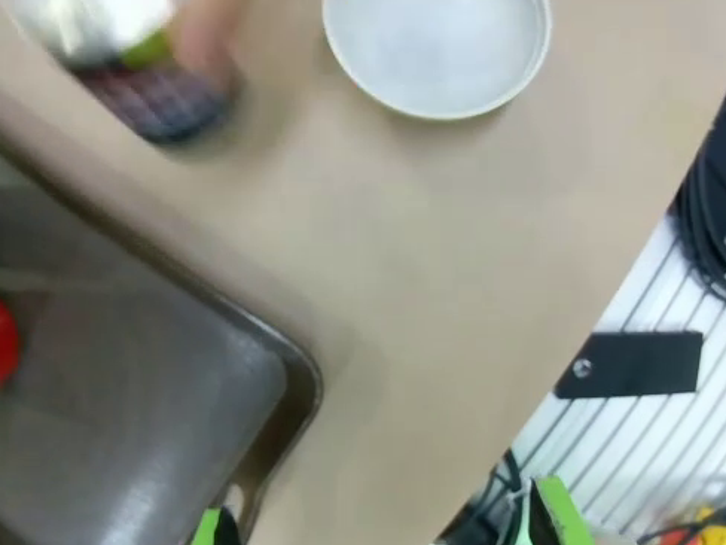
Depth to the spot at column 716, row 85, please. Roughly is fine. 28 cm
How far is the spot at column 613, row 58 from the spot at column 21, row 261? Roughly is fine. 37 cm
Please report the distance between the lens and the spot at column 225, row 30. Roughly is fine. 27 cm
depth from camera for the spot at column 405, row 495
Roughly is fine. 31 cm
Report the depth value at the spot at column 613, row 58. Roughly is fine. 28 cm
